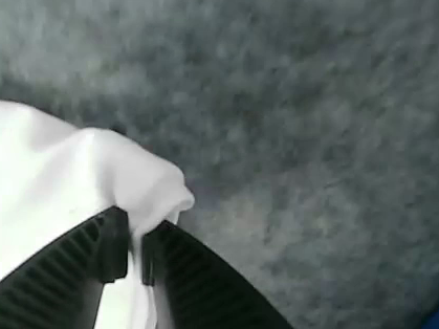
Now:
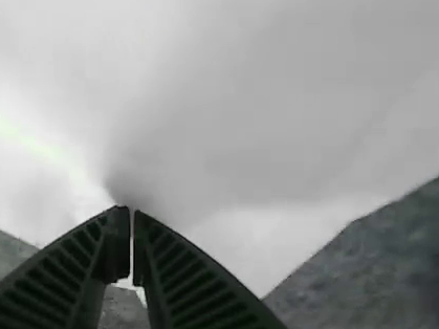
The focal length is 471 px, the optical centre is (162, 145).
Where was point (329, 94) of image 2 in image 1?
hidden
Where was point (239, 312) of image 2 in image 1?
on the gripper
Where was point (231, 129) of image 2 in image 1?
out of view
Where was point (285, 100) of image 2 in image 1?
hidden
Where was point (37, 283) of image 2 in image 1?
on the gripper
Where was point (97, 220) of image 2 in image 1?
on the gripper
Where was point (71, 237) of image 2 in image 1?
on the gripper
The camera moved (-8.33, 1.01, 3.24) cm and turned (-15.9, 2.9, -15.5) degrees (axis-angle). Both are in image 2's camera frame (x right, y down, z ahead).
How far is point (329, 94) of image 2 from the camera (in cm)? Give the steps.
Match in image 1: hidden, so can't triangulate
Depth by eye: about 12.0 cm
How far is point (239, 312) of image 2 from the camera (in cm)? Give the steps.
Match in image 1: it moves with the camera, so can't triangulate
Depth by eye: about 9.3 cm
